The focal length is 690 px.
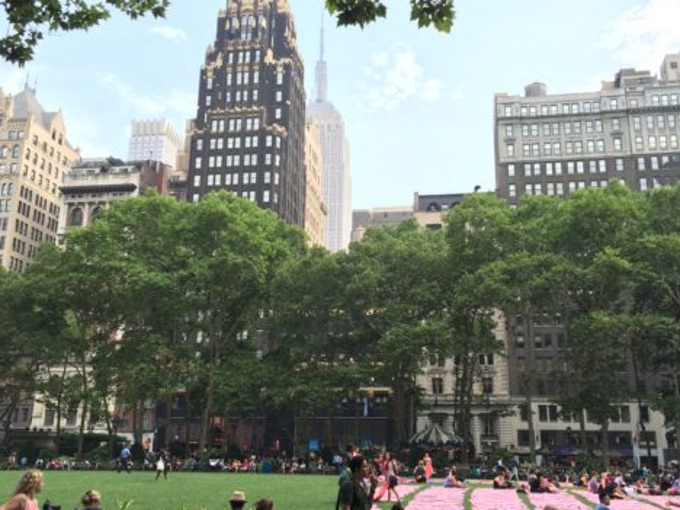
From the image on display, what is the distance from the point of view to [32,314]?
58196mm

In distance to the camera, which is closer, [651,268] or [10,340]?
[651,268]

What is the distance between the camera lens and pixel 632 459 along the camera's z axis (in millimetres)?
73420

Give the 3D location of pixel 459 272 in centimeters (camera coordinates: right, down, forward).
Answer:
(975, 141, 5597)

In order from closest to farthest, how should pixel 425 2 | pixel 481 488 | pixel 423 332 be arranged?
pixel 425 2 < pixel 481 488 < pixel 423 332

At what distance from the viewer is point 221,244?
55.8 m

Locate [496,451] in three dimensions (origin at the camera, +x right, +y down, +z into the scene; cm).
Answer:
(1256, 1575, 5559)

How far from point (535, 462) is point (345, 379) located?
15726 millimetres

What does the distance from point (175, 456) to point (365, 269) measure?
23810 mm

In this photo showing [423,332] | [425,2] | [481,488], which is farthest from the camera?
[423,332]

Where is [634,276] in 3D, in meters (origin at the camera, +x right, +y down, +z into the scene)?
(21.99, 1.63, 51.16)

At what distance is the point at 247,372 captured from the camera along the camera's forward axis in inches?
2172

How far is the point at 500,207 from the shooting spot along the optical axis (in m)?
56.9

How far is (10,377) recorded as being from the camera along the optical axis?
224ft

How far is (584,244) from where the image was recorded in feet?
178

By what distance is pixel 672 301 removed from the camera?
5543cm

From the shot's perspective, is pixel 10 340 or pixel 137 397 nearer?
pixel 137 397

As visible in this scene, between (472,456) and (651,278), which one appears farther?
(472,456)

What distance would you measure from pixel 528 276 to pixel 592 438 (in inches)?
1338

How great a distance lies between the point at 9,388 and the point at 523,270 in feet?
160

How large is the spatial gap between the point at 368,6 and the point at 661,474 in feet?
131

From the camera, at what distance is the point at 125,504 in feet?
22.3

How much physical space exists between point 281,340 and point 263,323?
2172mm
